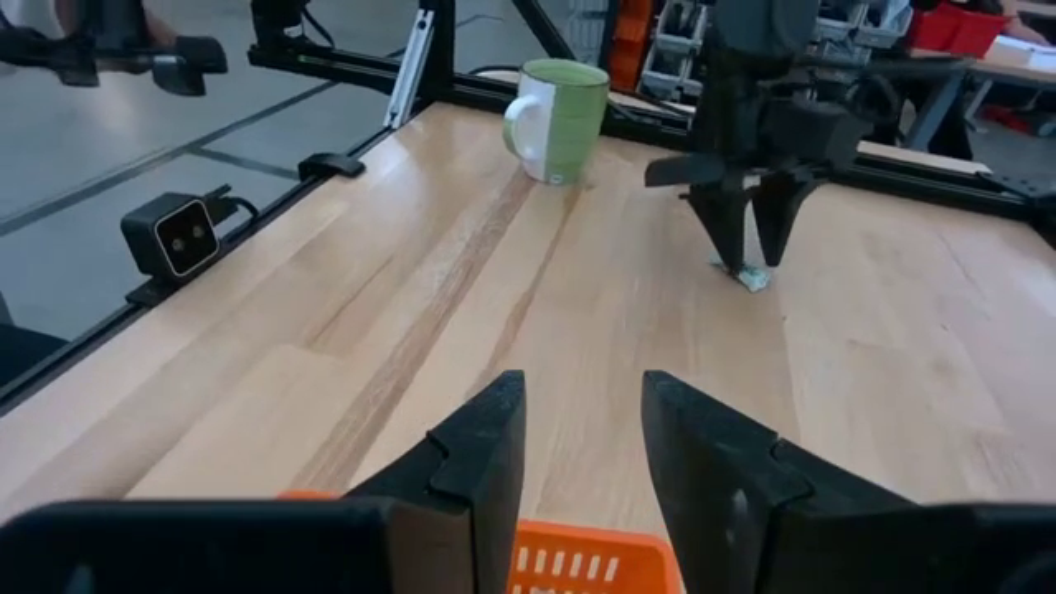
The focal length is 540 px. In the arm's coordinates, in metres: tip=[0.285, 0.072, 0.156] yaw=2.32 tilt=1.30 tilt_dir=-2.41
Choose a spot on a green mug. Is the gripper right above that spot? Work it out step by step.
Green mug: pixel (555, 114)
Going straight down, the gripper lands: below the picture
Error right in the picture ≈ 0.015 m
Error up in the picture ≈ 0.419 m
Picture right, in the arm's axes = (cos(yaw), sin(yaw)) = (cos(2.32), sin(2.32)) = (-0.681, 0.732)
Picture up, in the arm's axes = (-sin(yaw), cos(yaw)) = (-0.732, -0.681)
Move = error right × picture right + error up × picture up = 0.015 × (-0.681, 0.732) + 0.419 × (-0.732, -0.681) = (-0.317, -0.274) m
Target = tip + move = (0.285, 0.072) + (-0.317, -0.274) = (-0.032, -0.202) m
Distance to move = √((-0.317)² + (-0.274)²) = 0.419 m
Lined up (within 0.02 m)? 0.419 ≥ 0.02, so no
